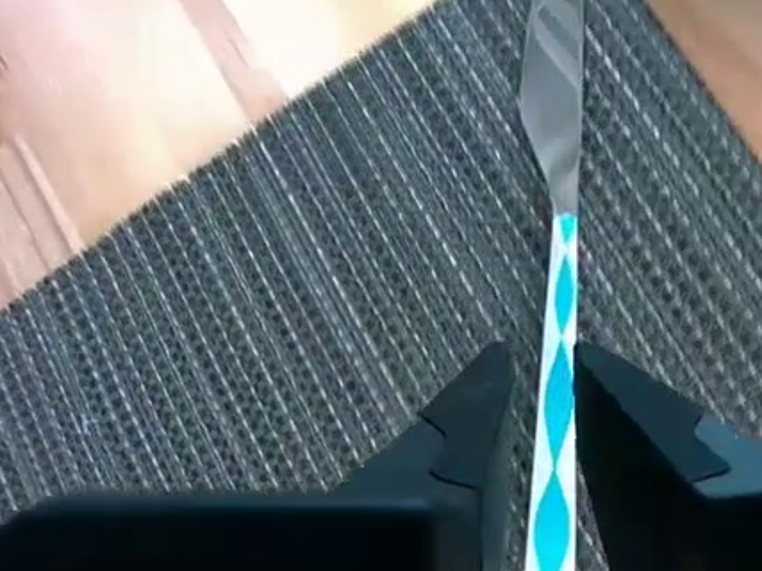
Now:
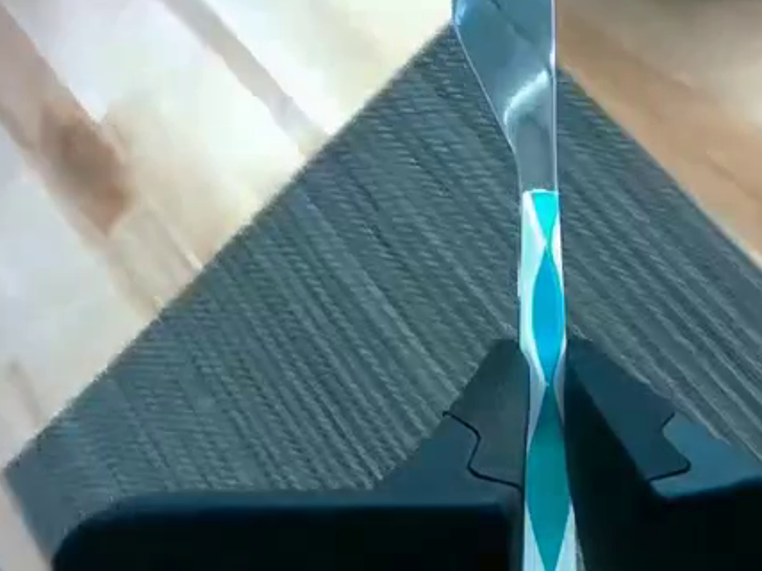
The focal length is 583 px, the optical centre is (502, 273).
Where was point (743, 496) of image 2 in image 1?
on the gripper
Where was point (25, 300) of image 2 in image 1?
out of view
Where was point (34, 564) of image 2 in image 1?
out of view
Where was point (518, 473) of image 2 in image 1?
on the gripper
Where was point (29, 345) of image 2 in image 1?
out of view
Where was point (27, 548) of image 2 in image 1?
out of view
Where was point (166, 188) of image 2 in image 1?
[49, 135]
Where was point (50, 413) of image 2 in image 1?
out of view
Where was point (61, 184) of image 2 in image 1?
out of view
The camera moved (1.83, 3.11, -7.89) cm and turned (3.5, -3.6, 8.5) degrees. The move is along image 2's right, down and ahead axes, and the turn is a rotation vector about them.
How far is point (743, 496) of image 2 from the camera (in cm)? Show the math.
Match in image 1: it moves with the camera, so can't triangulate
Estimated depth ≈ 4.0 cm
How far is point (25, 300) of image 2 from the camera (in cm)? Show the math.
Match in image 1: out of view, so can't triangulate
Estimated depth ≈ 32.0 cm
